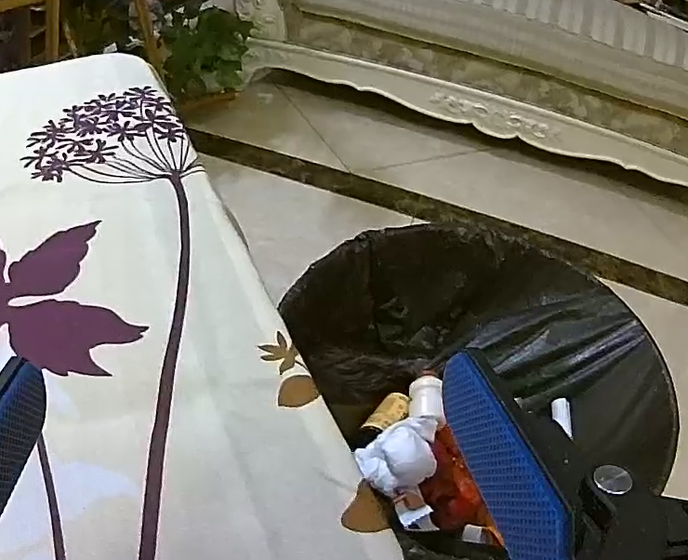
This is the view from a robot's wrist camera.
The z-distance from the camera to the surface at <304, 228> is 1.27 m.
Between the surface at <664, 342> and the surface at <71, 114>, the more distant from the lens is the surface at <664, 342>.
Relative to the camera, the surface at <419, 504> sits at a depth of 0.32 m.
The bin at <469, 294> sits 0.46 m from the camera.
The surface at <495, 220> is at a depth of 1.38 m.
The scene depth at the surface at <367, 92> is 1.74 m.
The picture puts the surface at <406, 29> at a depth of 1.40 m.
